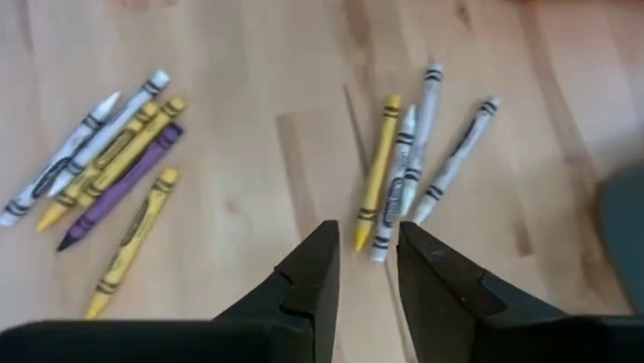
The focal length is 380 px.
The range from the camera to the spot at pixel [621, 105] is 22.5 centimeters.
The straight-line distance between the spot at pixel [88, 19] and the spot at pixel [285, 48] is 11.9 centimeters.
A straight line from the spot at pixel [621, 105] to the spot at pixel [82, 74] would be 32.6 centimeters long.
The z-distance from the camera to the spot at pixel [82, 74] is 22.6 centimeters.
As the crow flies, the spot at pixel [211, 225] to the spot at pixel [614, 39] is 27.4 centimeters.
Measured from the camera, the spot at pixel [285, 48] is 22.9 centimeters away.
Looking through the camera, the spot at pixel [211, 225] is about 21.6 centimeters away.
